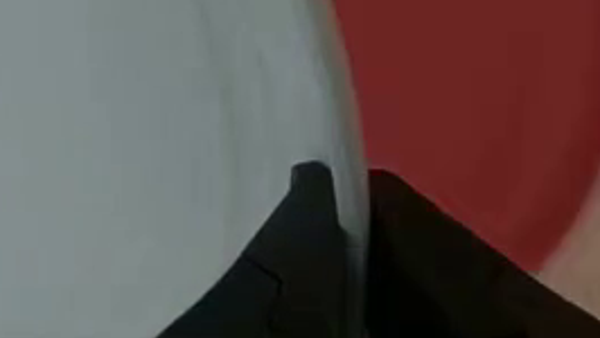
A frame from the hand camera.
Measure point [25, 219] to point [131, 59], straight line. Give it in mm. Roughly is fine. Tell me briefly. It's about 47 millimetres.
Tell which is farther away: point [172, 267] or point [519, 321]. Tell me briefly. Point [172, 267] sits farther back.
Depth-wise, how much farther is point [456, 98] than point [339, 174] in mm? Roughly is fine. Tell me briefly. Approximately 100 millimetres.
what is distance between point [48, 307] and point [339, 174]
Give it in mm. Roughly is fine. Tell me briefly. Straight line: 91 millimetres.
How long would a straight line from point [456, 98] to point [519, 321] be in mm? Roughly is fine. Tell me briefly. Estimated: 140 millimetres.
Please determine whether point [25, 219] is closer to the camera than point [131, 59]. Write 1 for yes and 0 for no. 0
